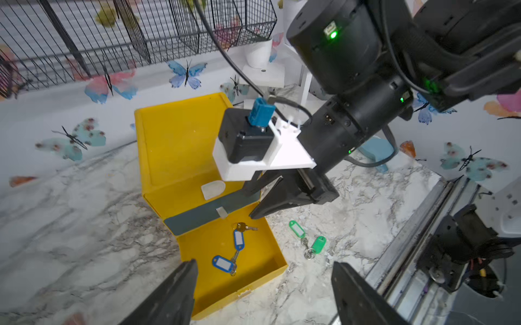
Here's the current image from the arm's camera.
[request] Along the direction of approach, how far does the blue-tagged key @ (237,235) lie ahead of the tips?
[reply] 254 mm
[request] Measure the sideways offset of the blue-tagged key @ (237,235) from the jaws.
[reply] 60 mm to the left
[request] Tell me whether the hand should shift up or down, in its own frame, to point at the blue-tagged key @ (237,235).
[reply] down
